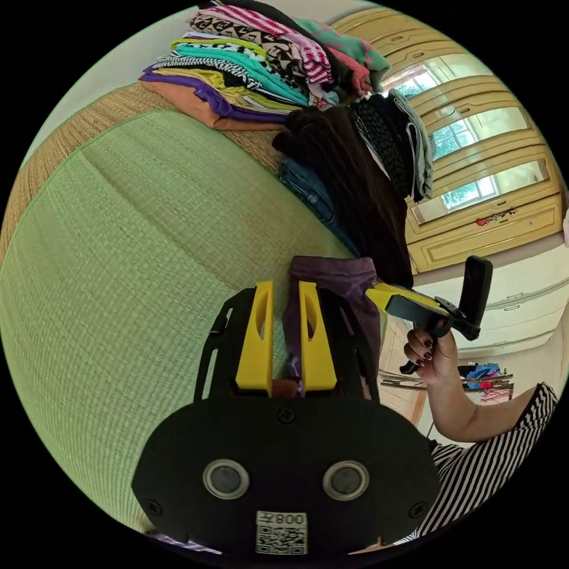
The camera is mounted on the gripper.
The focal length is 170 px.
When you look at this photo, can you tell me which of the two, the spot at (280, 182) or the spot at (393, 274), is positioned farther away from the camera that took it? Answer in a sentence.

Of the spot at (280, 182) and the spot at (393, 274), the camera is farther from the spot at (393, 274).

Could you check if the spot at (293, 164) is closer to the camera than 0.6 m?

Yes

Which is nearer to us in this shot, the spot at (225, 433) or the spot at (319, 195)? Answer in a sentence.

Of the two, the spot at (225, 433) and the spot at (319, 195), the one nearest the camera is the spot at (225, 433).

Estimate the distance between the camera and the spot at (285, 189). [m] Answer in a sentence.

The z-distance from the camera to the spot at (285, 189) is 0.305 m.

